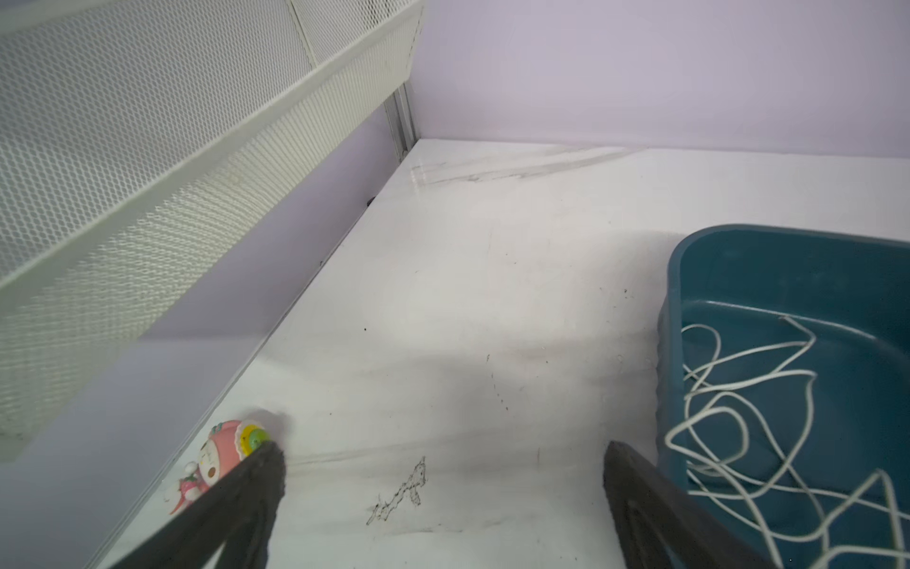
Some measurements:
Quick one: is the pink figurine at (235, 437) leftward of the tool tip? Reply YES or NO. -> YES
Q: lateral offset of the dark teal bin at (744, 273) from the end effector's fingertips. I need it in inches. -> right: 8.3 in
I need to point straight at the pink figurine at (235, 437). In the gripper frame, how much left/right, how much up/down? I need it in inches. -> left: 5.3 in and down: 3.5 in
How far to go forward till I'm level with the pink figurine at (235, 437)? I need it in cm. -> around 8.2 cm
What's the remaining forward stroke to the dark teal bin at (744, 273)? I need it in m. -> around 0.137 m
